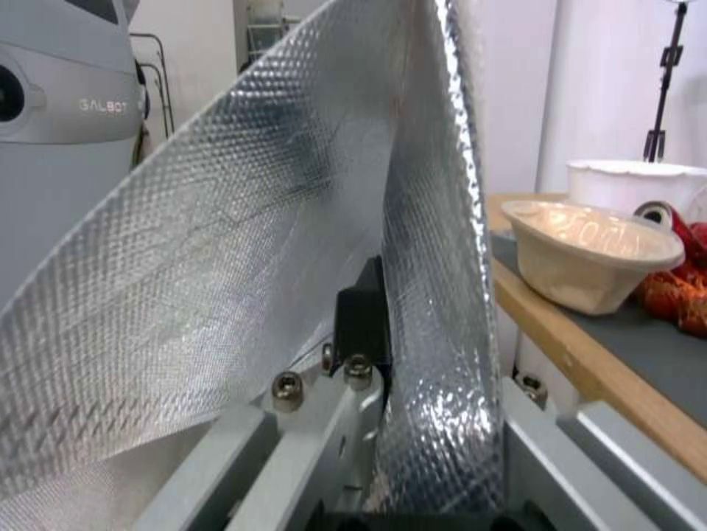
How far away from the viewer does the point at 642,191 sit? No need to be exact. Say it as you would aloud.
fifty-seven centimetres
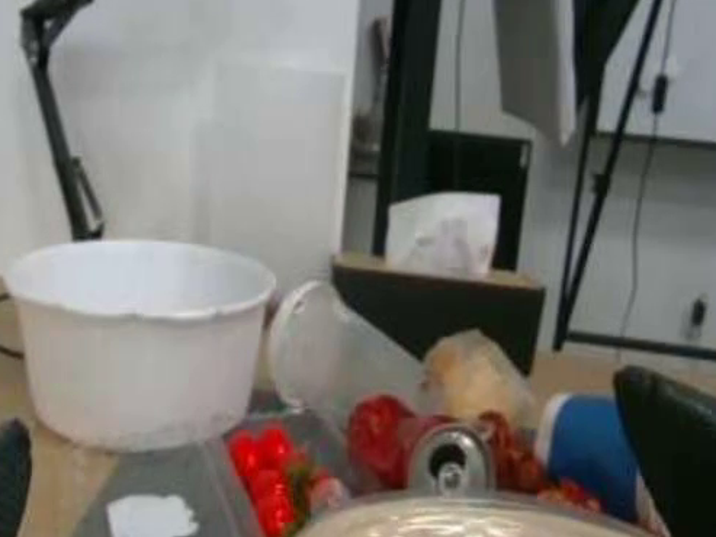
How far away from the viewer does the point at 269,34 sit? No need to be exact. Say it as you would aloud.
eighty-two centimetres
